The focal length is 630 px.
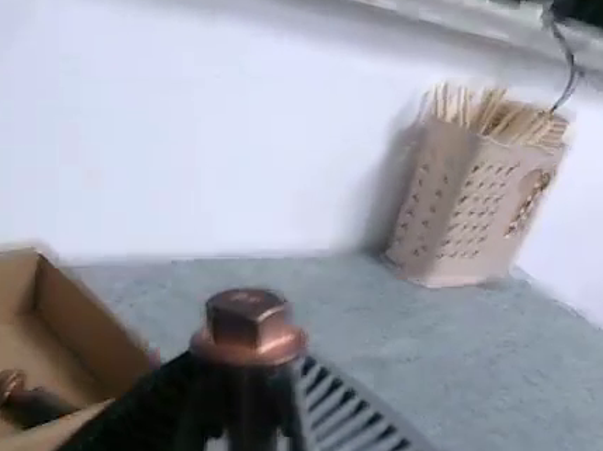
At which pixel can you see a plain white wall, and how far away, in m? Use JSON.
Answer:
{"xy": [24, 89], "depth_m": 0.400}

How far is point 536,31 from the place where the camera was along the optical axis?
599 mm

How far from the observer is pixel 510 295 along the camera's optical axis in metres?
0.678

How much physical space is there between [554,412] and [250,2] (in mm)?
378

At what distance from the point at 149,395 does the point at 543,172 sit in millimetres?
579

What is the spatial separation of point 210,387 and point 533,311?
606 millimetres

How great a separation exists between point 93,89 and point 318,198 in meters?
0.236

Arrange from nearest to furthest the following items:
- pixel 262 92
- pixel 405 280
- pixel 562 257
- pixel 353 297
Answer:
pixel 262 92 < pixel 353 297 < pixel 405 280 < pixel 562 257

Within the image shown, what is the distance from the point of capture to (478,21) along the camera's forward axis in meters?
0.557

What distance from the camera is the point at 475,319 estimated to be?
59.9cm

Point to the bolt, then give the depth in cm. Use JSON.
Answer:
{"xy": [250, 343], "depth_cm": 11.0}

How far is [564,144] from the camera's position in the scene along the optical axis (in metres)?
0.618

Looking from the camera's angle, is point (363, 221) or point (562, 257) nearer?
point (363, 221)

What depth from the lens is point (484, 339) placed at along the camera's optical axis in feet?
1.858

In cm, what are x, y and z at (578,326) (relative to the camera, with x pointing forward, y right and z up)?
(65.5, 27.8, -10.2)

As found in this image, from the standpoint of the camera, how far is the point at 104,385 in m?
0.339

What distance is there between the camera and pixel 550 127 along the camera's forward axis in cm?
60.6

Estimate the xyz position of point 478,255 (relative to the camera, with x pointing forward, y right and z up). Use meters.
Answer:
(0.636, 0.174, -0.029)

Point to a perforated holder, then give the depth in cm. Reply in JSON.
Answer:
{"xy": [472, 208], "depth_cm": 59.3}

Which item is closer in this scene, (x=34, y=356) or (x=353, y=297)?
(x=34, y=356)
